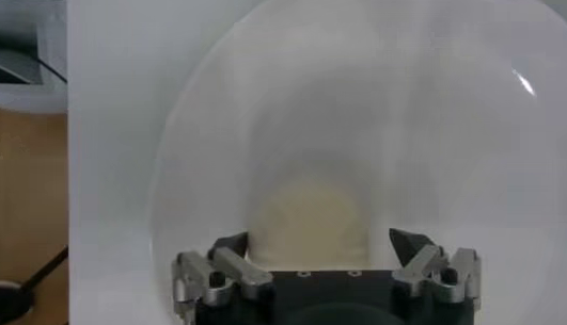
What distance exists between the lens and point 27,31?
0.725 metres

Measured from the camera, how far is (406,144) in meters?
0.228

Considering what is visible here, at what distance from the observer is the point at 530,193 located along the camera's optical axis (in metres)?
0.229

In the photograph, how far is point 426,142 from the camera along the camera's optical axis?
0.748 feet

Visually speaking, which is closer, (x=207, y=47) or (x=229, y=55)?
(x=229, y=55)

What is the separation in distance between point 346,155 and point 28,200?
1038 mm

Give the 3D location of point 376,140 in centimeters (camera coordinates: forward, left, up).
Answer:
(22.8, -6.1, 1.5)

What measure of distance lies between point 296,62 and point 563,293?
24.5 cm

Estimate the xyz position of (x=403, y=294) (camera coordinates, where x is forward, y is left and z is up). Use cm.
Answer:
(14.5, -5.0, -5.6)

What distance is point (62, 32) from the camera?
70.8 centimetres

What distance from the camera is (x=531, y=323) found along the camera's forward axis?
0.777 ft

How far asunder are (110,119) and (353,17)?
16.7 centimetres

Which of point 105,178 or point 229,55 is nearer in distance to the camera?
point 229,55

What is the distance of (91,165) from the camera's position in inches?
9.18

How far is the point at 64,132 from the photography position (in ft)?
3.115

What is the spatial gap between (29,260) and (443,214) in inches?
43.85

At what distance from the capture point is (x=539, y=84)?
21.8 cm

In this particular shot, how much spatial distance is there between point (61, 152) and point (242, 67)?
0.931 m

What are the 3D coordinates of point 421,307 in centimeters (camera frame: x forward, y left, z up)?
(13.8, -5.5, -5.8)

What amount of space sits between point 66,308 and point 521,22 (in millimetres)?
1170

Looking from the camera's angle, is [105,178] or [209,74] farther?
[105,178]
